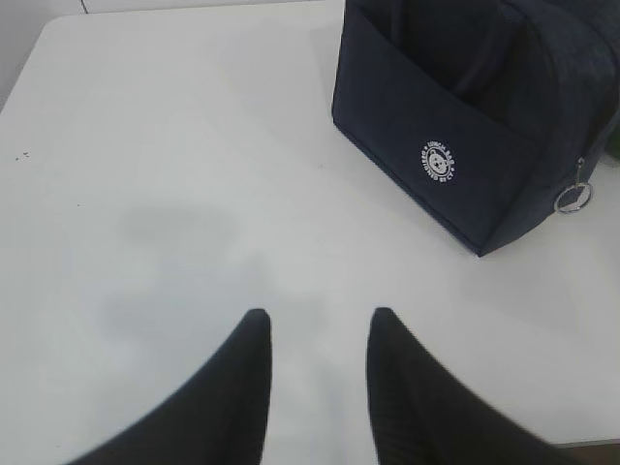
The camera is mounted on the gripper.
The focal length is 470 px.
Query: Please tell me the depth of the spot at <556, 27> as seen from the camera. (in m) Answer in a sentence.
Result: Along the camera's viewing axis, the spot at <556, 27> is 0.21 m out.
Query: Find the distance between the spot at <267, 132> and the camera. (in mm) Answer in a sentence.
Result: The spot at <267, 132> is at a depth of 397 mm.
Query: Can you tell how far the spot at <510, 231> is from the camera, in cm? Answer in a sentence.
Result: From the lens, the spot at <510, 231> is about 28 cm away.
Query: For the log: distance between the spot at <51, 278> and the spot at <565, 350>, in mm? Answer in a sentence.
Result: distance from the spot at <51, 278> to the spot at <565, 350> is roughly 317 mm
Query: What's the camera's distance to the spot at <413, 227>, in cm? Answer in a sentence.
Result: Measured from the camera, the spot at <413, 227> is 34 cm away.
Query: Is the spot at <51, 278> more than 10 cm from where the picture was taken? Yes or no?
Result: yes
